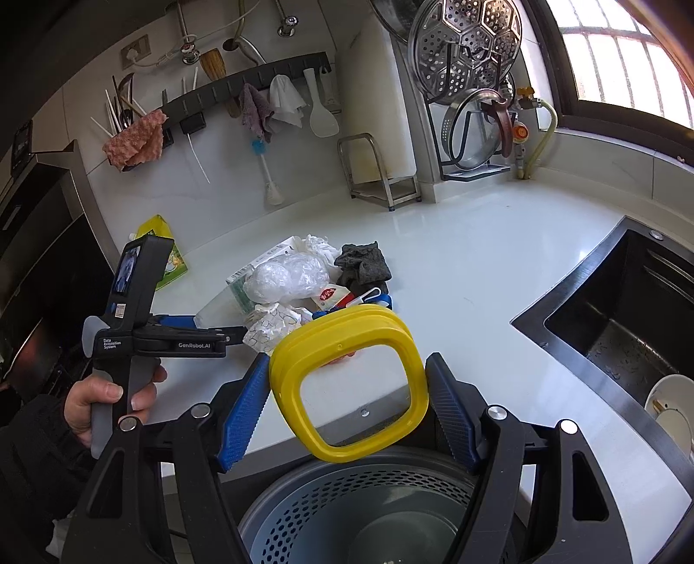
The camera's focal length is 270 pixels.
The distance between the lens and the grey perforated bin at pixel (347,512) is 27.2 centimetres.
Seen from the camera, the spot at pixel (350,92) lies at a depth of 47.7 centimetres.
The camera sees the dark cloth at pixel (365,260) at a depth of 28.6 centimetres.
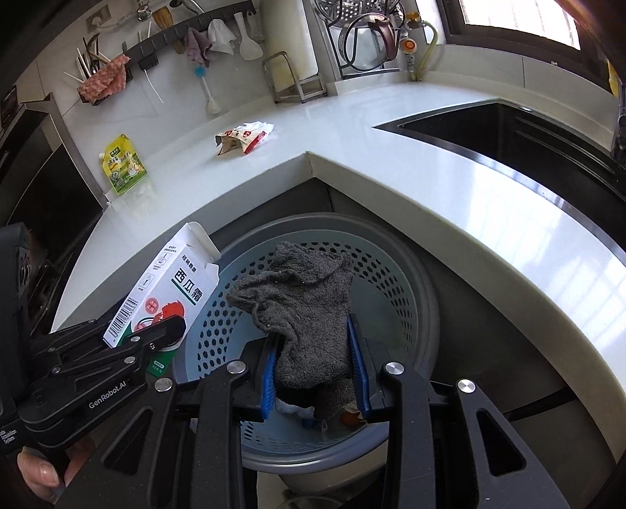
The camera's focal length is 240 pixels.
The distance between the lens and the dark grey rag at pixel (305,313) is 11.3 centimetres.
Seen from the camera, the spot at pixel (304,468) lies at a depth of 11.6 centimetres.
The camera sees the spot at pixel (510,176) at a depth of 14.2 centimetres.
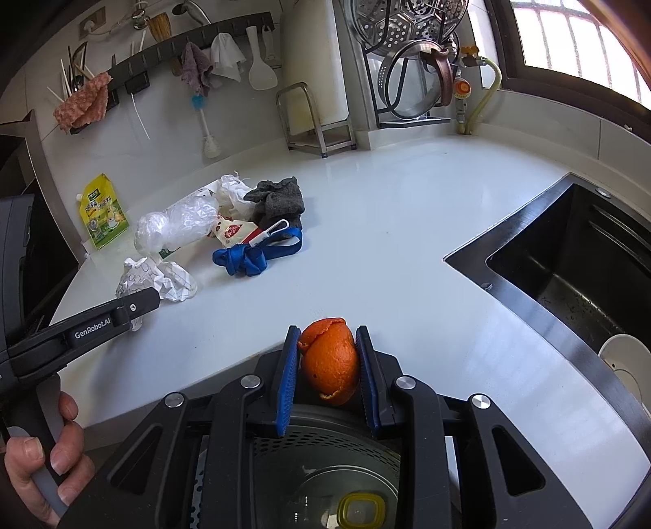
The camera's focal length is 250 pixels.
The distance between the lens and the spot at pixel (123,340) is 17.4 centimetres.
Seen from the camera, the spot at pixel (371,121) lies at a depth of 42.5 centimetres.
The camera sees the spot at pixel (215,303) at a depth of 18.7 centimetres.
